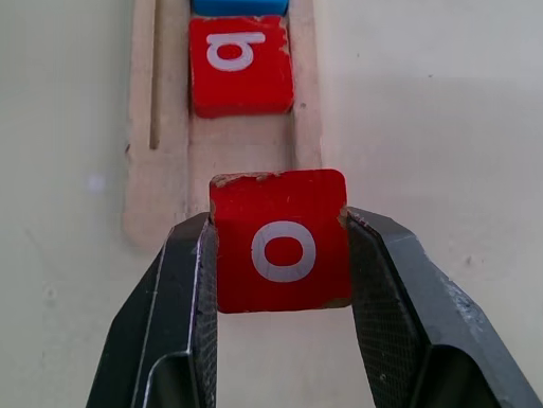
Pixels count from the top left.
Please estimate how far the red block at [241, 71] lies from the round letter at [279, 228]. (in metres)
It comes to 0.056 m.
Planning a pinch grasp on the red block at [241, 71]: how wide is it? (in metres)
My estimate is 0.030 m.
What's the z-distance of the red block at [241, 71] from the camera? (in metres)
Looks like 0.126 m.
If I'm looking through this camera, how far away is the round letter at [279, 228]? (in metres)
Maybe 0.093 m.
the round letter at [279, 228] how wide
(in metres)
0.014 m, roughly.
